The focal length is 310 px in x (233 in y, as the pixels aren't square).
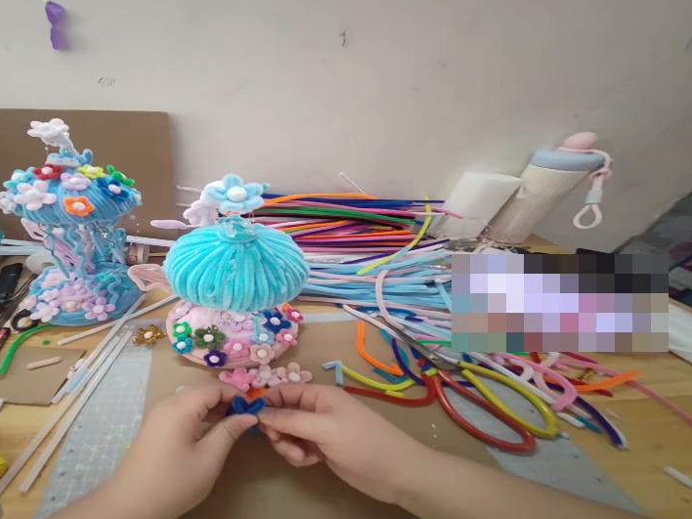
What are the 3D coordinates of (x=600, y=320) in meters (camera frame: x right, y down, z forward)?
(0.266, 0.093, 0.490)

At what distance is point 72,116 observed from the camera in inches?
16.75

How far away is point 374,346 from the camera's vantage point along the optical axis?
400 millimetres

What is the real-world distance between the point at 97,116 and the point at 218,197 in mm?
510

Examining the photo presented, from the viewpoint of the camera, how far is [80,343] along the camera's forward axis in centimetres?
29.3

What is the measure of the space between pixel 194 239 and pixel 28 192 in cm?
18.2

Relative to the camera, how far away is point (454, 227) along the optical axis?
2.080 ft

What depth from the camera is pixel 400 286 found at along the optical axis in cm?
47.7

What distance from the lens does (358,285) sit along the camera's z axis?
18.70 inches

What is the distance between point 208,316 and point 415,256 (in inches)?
12.92

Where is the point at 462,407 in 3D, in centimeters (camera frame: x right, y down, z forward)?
(10.2, 19.0, 36.2)

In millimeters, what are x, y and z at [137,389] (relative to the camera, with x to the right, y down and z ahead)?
(-208, 183, 269)

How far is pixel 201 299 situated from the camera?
18.8cm

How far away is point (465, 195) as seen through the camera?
0.654 metres

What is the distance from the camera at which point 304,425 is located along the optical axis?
226mm
